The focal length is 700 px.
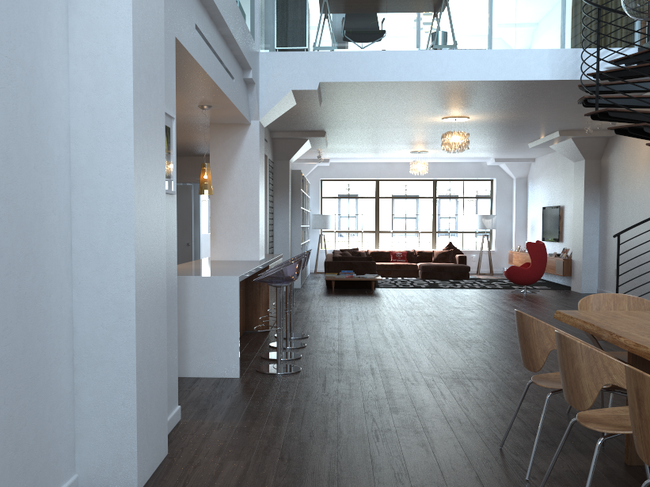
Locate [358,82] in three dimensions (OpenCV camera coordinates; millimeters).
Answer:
(394, -1917, 8448)

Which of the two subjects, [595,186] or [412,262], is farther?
[412,262]

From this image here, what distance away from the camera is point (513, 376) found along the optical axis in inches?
237

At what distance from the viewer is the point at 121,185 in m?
3.26

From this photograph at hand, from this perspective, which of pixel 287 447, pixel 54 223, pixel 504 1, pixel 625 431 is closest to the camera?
pixel 625 431

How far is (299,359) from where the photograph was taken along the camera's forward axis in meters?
6.71

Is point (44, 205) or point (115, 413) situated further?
point (115, 413)

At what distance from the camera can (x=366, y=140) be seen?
46.4 ft

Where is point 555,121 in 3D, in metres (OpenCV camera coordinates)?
(3.75, -1.99, 11.64)

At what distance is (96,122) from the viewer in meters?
3.25

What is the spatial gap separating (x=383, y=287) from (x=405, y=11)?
7163mm

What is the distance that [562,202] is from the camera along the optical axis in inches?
621

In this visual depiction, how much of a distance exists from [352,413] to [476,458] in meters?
1.13

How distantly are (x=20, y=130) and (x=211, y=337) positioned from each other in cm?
335

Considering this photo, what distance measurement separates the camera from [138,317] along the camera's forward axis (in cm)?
333

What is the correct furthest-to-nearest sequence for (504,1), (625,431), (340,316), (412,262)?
(412,262), (340,316), (504,1), (625,431)

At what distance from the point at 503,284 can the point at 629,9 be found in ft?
40.3

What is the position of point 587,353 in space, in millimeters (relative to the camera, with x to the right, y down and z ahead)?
(1048, 443, 2835)

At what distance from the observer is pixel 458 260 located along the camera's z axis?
57.3 feet

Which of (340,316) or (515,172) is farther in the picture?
(515,172)

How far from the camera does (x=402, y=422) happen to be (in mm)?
4575

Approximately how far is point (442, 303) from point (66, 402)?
8.97 m

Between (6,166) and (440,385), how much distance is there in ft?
13.1
